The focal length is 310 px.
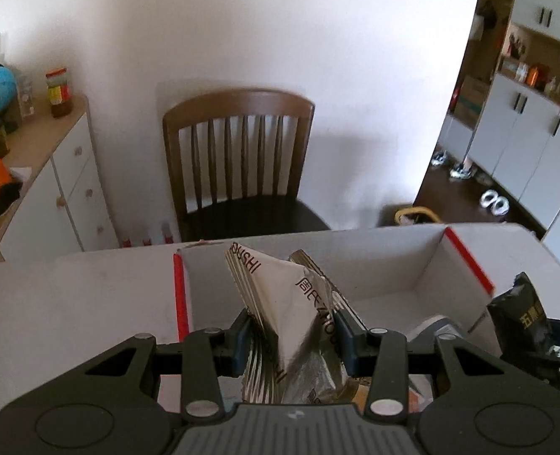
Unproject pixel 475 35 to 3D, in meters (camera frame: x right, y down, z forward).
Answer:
(1.711, -1.754, 2.010)

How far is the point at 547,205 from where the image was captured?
5.162 feet

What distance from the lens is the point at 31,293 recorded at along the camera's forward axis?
0.30 metres

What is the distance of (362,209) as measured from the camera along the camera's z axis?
4.338 ft

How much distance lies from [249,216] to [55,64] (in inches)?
30.99

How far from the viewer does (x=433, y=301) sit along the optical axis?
331mm

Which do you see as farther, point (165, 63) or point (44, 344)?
point (165, 63)

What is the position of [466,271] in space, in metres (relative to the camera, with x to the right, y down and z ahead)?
(0.188, 0.043, 0.276)

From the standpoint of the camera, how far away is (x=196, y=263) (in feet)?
0.82

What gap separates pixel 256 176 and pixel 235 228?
0.21 m

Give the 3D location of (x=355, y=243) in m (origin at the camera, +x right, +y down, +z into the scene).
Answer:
(0.070, 0.015, 0.285)

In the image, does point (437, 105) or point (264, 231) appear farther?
point (437, 105)

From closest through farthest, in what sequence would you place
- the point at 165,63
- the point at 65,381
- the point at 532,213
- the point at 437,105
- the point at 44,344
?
the point at 65,381 < the point at 44,344 < the point at 165,63 < the point at 437,105 < the point at 532,213

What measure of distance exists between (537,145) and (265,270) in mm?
2369

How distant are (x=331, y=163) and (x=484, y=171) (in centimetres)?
186.1

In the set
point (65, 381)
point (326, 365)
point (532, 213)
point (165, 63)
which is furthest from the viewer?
point (532, 213)

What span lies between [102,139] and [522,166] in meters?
2.47

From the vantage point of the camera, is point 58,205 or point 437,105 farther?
point 437,105

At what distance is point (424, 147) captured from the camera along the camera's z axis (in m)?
1.18

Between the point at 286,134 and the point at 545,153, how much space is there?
186.7cm

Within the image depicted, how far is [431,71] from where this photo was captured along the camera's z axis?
0.95 meters

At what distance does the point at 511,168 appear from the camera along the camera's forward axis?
1.86 metres

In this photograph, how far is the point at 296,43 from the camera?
2.678 ft
